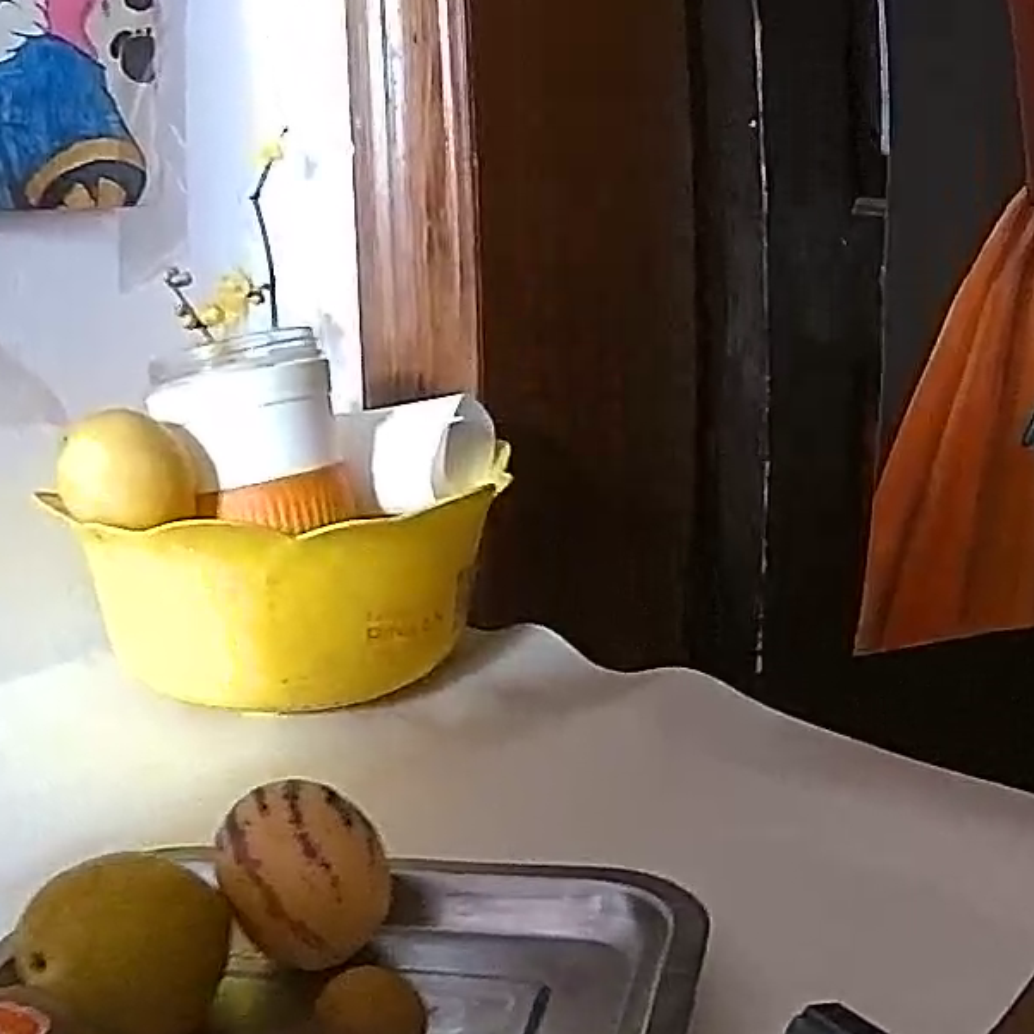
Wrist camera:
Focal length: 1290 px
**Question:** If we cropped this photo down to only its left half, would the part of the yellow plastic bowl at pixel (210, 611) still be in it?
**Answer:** yes

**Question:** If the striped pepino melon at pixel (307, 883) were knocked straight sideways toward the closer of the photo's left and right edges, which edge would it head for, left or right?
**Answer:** left

